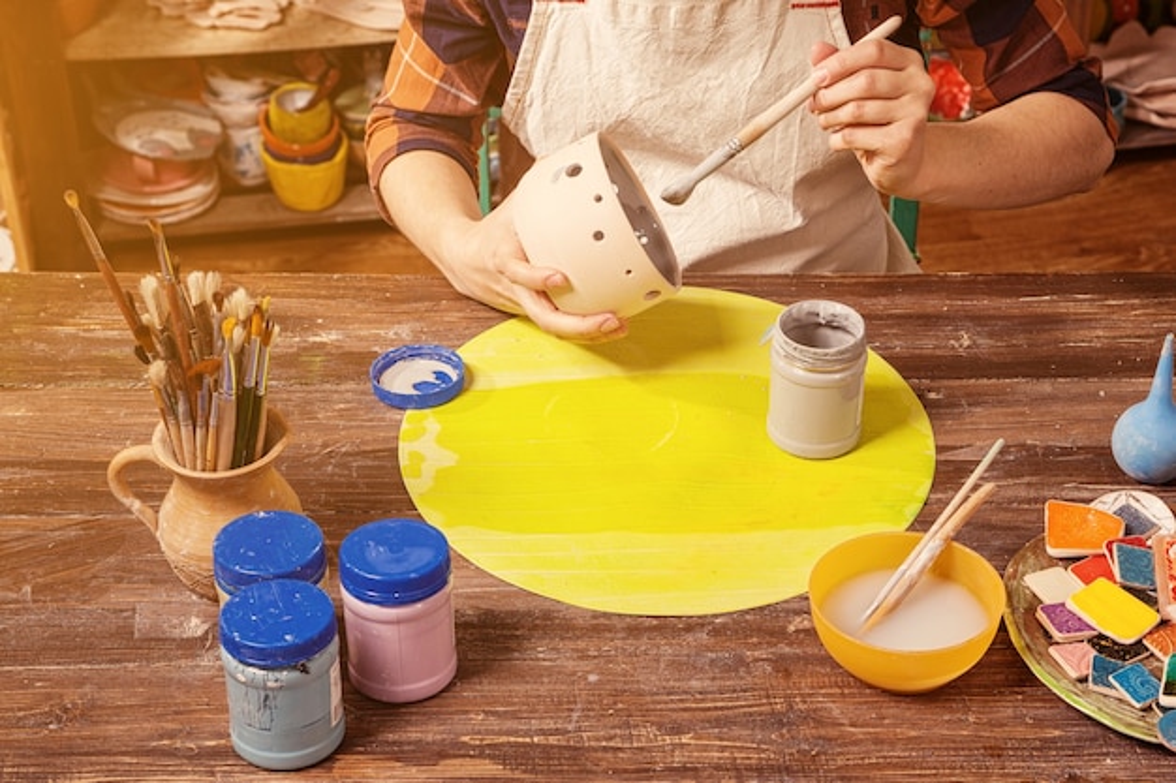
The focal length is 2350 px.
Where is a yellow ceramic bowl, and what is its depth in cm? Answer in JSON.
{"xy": [904, 660], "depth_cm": 134.3}
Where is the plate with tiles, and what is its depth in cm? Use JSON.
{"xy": [1045, 661], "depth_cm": 139.1}
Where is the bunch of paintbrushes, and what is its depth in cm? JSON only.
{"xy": [198, 355], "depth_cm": 140.0}
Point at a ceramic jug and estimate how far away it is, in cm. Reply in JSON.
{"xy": [203, 500], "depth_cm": 142.1}
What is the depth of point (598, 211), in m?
1.53
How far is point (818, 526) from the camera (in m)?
1.52
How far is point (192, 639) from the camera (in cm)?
141.4
